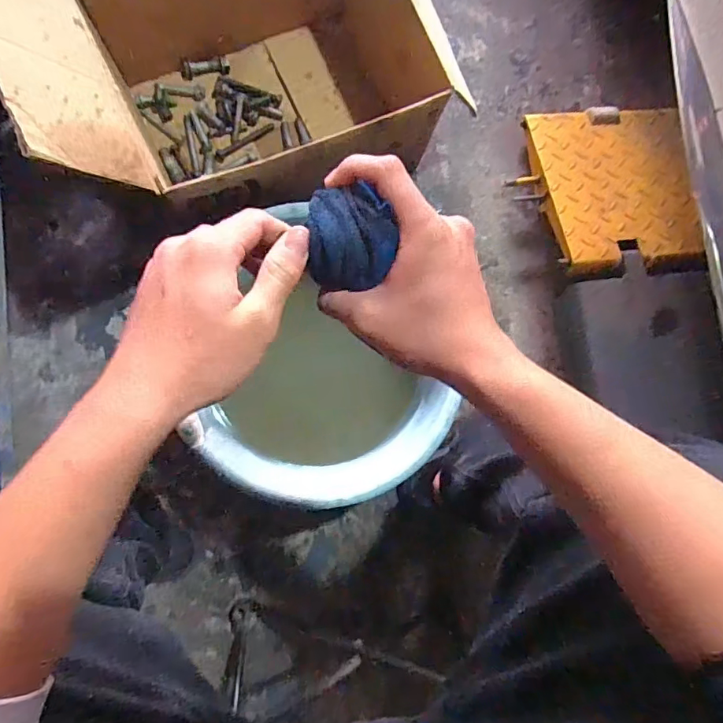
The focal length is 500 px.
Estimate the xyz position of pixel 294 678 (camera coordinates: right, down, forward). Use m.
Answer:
(-0.100, 0.472, 0.745)

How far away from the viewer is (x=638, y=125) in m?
0.898

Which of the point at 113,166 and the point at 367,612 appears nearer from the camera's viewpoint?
the point at 113,166

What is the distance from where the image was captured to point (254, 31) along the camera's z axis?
84.5 cm

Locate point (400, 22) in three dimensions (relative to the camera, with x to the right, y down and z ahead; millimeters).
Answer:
(56, -487, 718)

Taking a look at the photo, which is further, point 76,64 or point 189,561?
point 189,561

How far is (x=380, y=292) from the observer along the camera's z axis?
28.4cm

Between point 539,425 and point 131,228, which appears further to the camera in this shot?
point 131,228

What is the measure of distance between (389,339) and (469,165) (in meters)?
0.707

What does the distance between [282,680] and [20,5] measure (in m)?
0.914

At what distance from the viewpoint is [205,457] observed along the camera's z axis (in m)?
0.609

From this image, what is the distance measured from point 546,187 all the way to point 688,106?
219mm

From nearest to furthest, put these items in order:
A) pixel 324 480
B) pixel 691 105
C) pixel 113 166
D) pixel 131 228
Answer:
pixel 113 166
pixel 324 480
pixel 691 105
pixel 131 228

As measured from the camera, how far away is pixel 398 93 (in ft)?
2.675

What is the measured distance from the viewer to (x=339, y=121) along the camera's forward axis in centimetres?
84.9

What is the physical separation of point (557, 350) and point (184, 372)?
0.712m

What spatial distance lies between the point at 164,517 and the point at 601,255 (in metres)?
0.774

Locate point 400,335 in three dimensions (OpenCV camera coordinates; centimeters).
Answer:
(2.2, -1.5, 28.5)

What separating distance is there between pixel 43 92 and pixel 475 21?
74.2 centimetres

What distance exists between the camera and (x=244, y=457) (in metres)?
0.649

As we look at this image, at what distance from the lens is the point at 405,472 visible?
64.4 centimetres

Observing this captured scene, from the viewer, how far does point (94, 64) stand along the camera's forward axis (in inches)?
23.61

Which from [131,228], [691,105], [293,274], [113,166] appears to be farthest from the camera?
[131,228]
